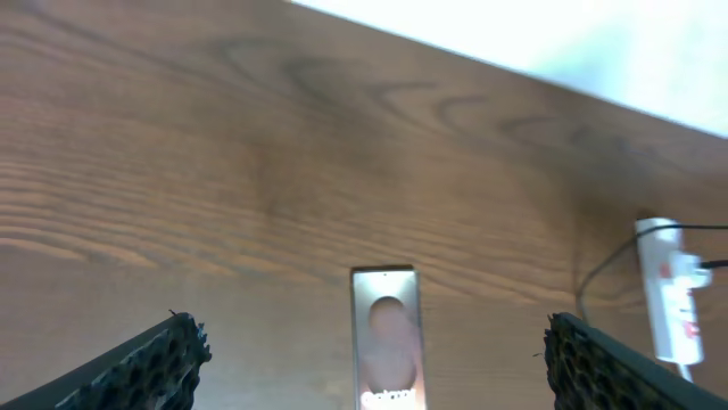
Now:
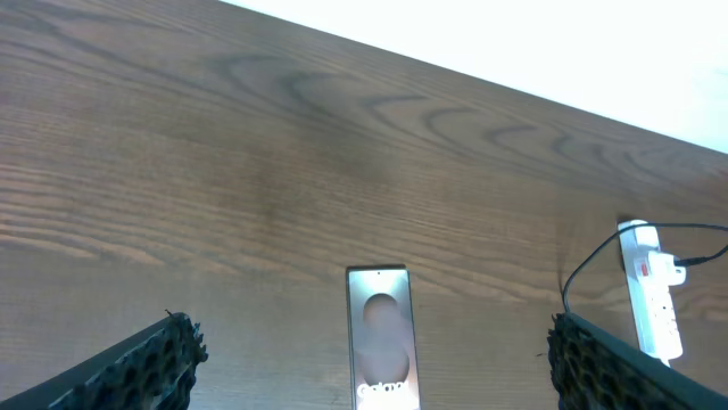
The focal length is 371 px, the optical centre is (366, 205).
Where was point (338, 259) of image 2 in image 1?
[342, 259]
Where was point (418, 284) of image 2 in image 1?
[426, 286]
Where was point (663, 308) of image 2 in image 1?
[680, 310]
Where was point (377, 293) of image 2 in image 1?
[383, 296]
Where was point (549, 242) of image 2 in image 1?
[565, 240]
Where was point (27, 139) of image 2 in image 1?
[7, 130]
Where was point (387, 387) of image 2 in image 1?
[392, 396]
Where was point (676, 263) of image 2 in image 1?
[697, 265]
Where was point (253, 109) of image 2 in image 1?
[252, 98]
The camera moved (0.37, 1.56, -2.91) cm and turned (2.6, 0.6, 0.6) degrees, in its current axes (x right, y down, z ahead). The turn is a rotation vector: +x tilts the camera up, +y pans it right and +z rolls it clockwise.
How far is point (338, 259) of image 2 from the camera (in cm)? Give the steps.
In image 1: (342, 259)
Lens distortion: small
Corrected for the turn = (342, 259) rotated by (-2.6, -0.6, -0.6) degrees = (339, 277)
Parallax in y = 277 - 259 = 18 px
Pixels from centre = 277 - 205 = 72 px
Depth = (focal length * move down - pixels from centre * move ahead) / parallax = (371 * 1.56 - 72 * (-2.91)) / 18 = (578.76 - (-209.52)) / 18 = 788.28 / 18 = 43.8 cm
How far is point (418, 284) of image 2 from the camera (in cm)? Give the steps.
In image 1: (426, 286)
Lens distortion: small
Corrected for the turn = (426, 286) rotated by (-2.6, -0.6, -0.6) degrees = (424, 303)
Parallax in y = 303 - 284 = 19 px
Pixels from centre = 303 - 205 = 98 px
Depth = (focal length * move down - pixels from centre * move ahead) / parallax = (371 * 1.56 - 98 * (-2.91)) / 19 = (578.76 - (-285.18)) / 19 = 863.94 / 19 = 45.5 cm
